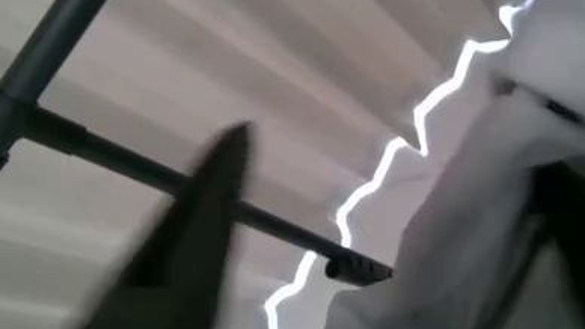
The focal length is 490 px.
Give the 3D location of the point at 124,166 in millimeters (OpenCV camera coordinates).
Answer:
(-136, 2, 417)

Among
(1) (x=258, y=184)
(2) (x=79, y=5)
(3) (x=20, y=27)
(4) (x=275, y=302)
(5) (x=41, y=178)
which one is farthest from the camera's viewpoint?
(4) (x=275, y=302)

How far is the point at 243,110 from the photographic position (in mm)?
1215

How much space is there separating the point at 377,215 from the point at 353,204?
3.57 inches

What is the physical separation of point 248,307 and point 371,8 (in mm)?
981

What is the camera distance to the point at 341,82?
50.57 inches

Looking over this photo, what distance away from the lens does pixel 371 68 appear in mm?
1320

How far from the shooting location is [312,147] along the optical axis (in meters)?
1.374

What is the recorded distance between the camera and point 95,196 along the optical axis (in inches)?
45.31

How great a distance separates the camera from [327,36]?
1.210 meters

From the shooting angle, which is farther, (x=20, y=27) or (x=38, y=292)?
(x=38, y=292)

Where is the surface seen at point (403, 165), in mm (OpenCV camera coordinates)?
(353, 3, 1508)

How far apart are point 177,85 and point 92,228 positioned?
392 millimetres

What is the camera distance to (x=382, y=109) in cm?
139.6

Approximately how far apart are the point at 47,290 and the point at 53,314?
73 mm

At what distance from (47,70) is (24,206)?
33.11 inches

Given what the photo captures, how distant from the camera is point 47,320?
1.237m

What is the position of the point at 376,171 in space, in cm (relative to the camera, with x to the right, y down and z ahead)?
(26.9, 2.2, 152.4)

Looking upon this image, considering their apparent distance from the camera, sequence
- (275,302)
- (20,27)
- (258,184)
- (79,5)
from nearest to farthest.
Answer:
1. (79,5)
2. (20,27)
3. (258,184)
4. (275,302)

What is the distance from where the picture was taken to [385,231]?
4.829ft

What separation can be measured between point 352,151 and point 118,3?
0.750 metres

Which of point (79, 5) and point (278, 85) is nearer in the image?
point (79, 5)

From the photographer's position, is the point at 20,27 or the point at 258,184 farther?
the point at 258,184
